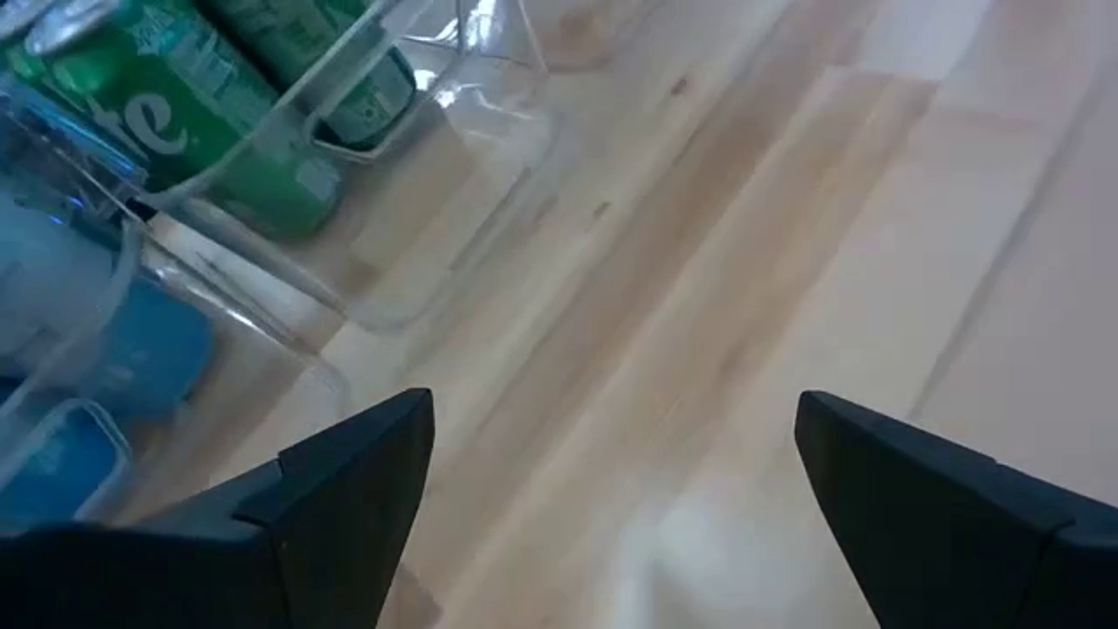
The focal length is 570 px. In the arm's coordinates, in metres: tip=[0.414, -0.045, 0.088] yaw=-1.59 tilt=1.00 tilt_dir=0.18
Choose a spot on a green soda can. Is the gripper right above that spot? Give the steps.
Green soda can: at (130, 58)
Going straight down, the gripper lands at: (676, 527)
Offset right in the picture ≈ -0.175 m
Offset up in the picture ≈ 0.160 m
Picture right, in the arm's axes = (cos(yaw), sin(yaw)) = (cos(-1.59), sin(-1.59)) = (-0.019, -1.000)
Picture up, in the arm's axes = (-sin(yaw), cos(yaw)) = (1.000, -0.019)
Move = offset right × picture right + offset up × picture up = -0.175 × (-0.019, -1.000) + 0.160 × (1.000, -0.019) = (0.163, 0.172) m
Target = tip + move = (0.414, -0.045) + (0.163, 0.172) = (0.577, 0.127) m
Distance to move = √(0.163² + 0.172²) = 0.237 m
Lined up (within 0.02 m)? 0.237 ≥ 0.02, so no
